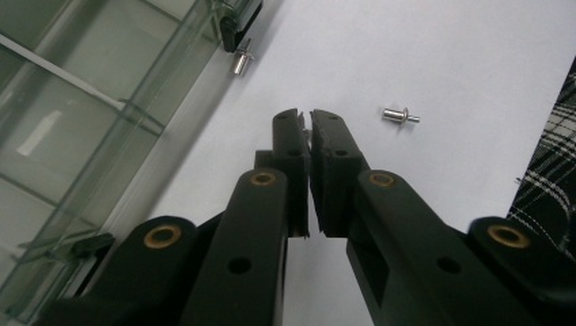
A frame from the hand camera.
- 3D dist pixel (184, 122) to pixel (428, 209) (millimeters): 105
- 3D dist pixel (385, 273) to pixel (370, 201) (millimeters): 17
- 3D dist pixel (242, 16) to pixel (556, 72) (millimeters): 170
- depth reading for pixel (428, 209) (millimeters): 69
- pixel (242, 16) camera depth (millimeters): 111
- depth reading for pixel (385, 273) (millimeters): 71
- sensor-to-pixel (370, 201) distance (millimeters): 73
- more distant: pixel (556, 72) or pixel (184, 122): pixel (556, 72)
